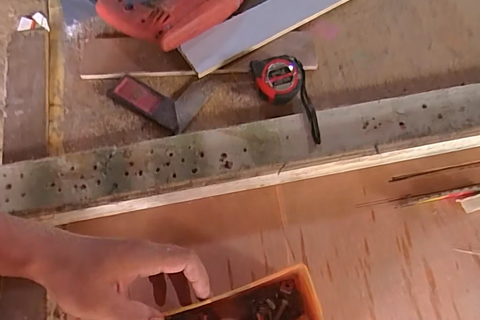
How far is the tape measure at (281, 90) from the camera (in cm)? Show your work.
Edges: (290, 56), (315, 144)
True size ~ 13.0 cm
Apparent size = sqrt((315 - 290)**2 + (144 - 56)**2) = 91 px
Focal length ~ 380 px
Distance = focal length * true size / apparent size = 380 * 13.0 / 91 = 54.3 cm
